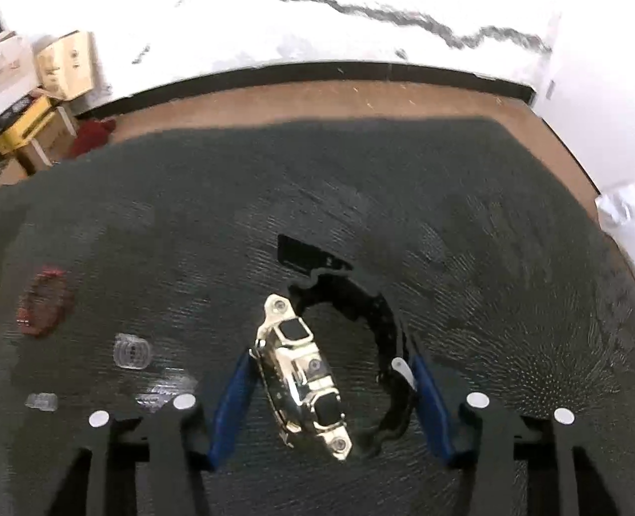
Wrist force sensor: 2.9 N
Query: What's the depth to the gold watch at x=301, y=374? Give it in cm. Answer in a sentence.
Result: From where the picture was taken, the gold watch at x=301, y=374 is about 8.5 cm away.
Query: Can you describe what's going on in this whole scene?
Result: Two dark gripper fingers with blue parts reach in from the bottom of the view, around a gold and black object with a curved band on a dark textured mat. A reddish ring-like item and a couple of small clear pieces lie to the left. Behind the mat are a strip of brown floor, white walls with a dark crack-like mark, and some boxes stacked in the corner.
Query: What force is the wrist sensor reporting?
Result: 2.9 N
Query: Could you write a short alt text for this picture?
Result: A robot gripper's view of a shiny gold and black strapped object on a dark textured mat.
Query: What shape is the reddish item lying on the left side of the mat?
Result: Roughly oval, like a ring
